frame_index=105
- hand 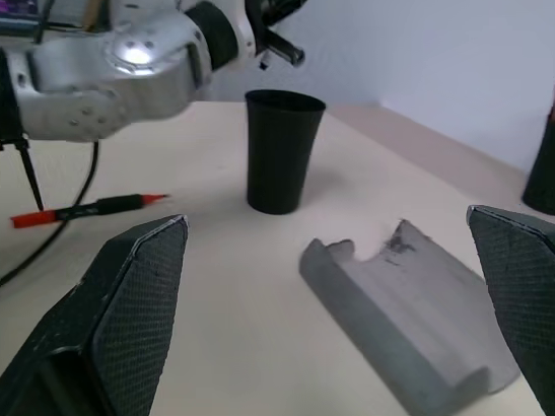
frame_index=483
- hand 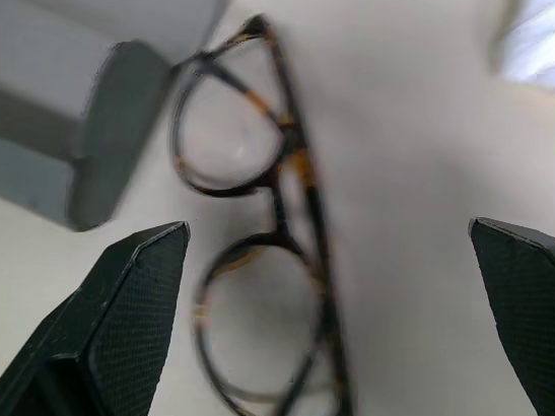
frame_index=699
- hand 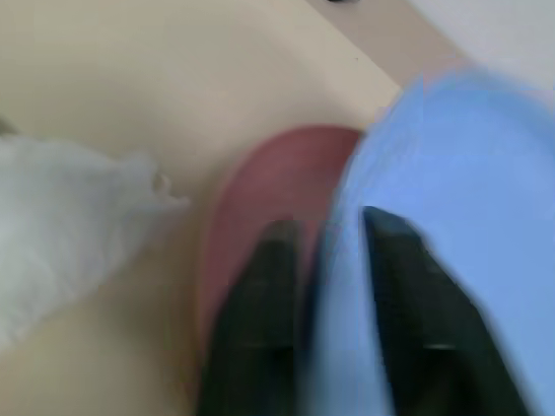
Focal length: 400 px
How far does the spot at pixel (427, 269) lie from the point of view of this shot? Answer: 7.2 cm
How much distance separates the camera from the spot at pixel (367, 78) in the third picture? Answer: 31.2 cm
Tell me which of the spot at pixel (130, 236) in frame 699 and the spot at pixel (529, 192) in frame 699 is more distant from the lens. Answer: the spot at pixel (529, 192) in frame 699
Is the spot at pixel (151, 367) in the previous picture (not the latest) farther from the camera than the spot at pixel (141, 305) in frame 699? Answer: no
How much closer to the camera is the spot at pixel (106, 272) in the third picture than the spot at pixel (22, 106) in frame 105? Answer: 9.8 cm
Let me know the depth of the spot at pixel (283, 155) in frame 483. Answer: 14.0 cm
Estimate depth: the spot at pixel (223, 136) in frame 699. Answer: 20.9 cm
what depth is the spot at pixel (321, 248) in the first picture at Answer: 31.7 cm
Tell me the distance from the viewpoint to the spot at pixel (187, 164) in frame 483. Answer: 14.1 cm
